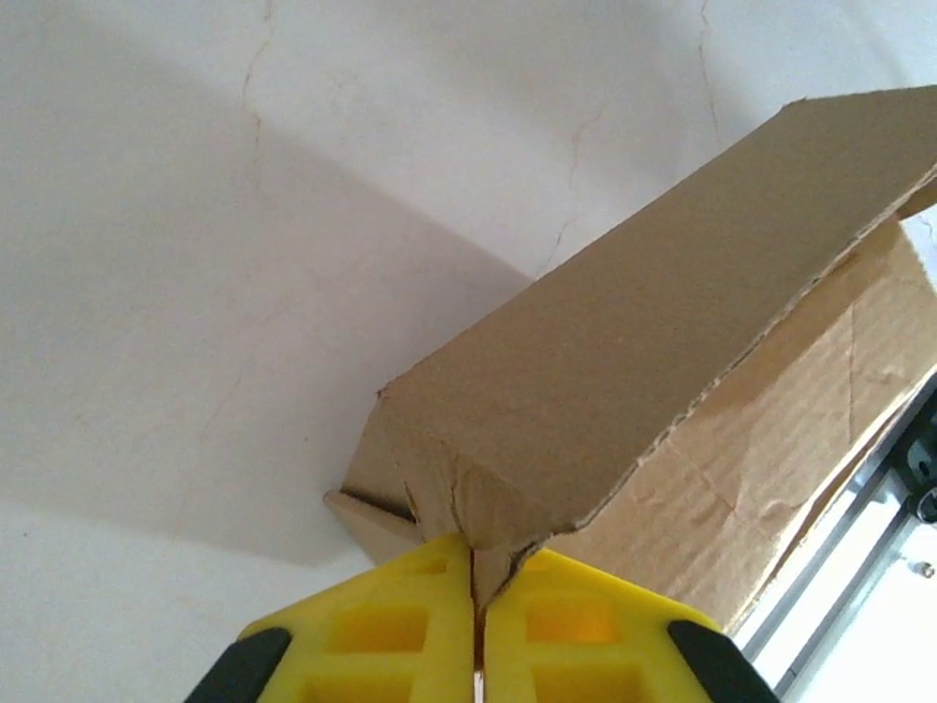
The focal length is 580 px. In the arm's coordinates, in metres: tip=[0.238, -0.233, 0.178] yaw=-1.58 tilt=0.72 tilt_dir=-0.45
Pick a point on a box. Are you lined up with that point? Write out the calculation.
Box: pixel (659, 416)
Where the gripper would land, going straight down: (343, 502)
Error right in the image: about 0.017 m
Error up in the image: about 0.022 m
Image right, in the arm's axes = (cos(yaw), sin(yaw)) = (cos(-1.58), sin(-1.58)) = (-0.009, -1.000)
Image up, in the arm's axes = (-sin(yaw), cos(yaw)) = (1.000, -0.009)
Move = error right * image right + error up * image up = 0.017 * (-0.009, -1.000) + 0.022 * (1.000, -0.009) = (0.022, -0.017) m
Target = tip + move = (0.238, -0.233) + (0.022, -0.017) = (0.260, -0.250) m
Distance to move = sqrt(0.022^2 + (-0.017)^2) = 0.028 m
Lined up (within 0.02 m)? 0.028 >= 0.02, so no
